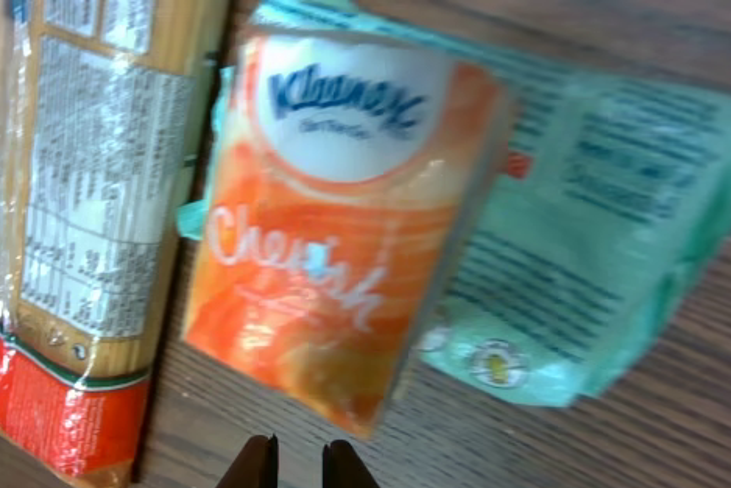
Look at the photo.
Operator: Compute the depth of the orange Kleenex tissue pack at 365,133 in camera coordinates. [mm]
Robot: Measured from the camera, the orange Kleenex tissue pack at 365,133 is 88 mm away.
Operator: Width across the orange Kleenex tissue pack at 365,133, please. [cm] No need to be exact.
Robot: The physical width of the orange Kleenex tissue pack at 365,133 comes out to 5 cm.
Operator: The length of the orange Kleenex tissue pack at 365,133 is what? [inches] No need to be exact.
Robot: End to end, the orange Kleenex tissue pack at 365,133 spans about 3 in.
